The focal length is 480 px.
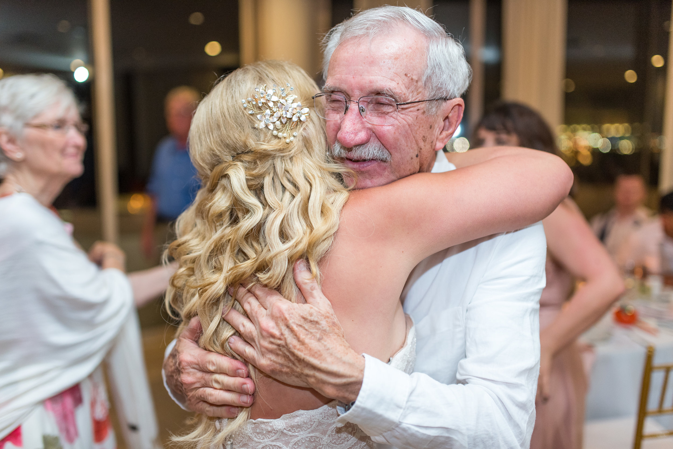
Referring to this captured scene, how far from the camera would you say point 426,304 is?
1.33 meters

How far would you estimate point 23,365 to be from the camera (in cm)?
164

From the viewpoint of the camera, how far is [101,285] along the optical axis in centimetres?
187

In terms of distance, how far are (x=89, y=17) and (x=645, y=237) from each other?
5.39m

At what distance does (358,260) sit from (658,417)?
2.34 meters

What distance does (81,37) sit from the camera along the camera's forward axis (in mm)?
4316

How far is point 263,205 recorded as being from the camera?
106 cm

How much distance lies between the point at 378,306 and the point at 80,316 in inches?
50.5

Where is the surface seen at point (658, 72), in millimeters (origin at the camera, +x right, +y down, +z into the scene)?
(3830, -1807, 5758)

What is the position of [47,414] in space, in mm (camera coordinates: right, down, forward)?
(-992, 654, 1664)

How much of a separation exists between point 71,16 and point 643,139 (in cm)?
642

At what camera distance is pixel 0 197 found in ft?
5.48

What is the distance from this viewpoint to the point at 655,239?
4125 mm

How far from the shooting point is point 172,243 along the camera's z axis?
123cm

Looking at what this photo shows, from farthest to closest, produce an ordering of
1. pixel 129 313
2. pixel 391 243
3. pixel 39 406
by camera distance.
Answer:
pixel 129 313 → pixel 39 406 → pixel 391 243

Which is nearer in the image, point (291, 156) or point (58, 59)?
point (291, 156)

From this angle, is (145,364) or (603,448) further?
(145,364)

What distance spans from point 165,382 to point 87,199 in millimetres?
4018

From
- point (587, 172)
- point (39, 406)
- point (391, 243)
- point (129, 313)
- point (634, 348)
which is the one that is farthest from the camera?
point (587, 172)

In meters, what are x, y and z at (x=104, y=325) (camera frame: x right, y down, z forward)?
(-0.90, 0.40, 1.89)

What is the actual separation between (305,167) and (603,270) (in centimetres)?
135

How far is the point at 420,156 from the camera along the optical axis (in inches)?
50.3
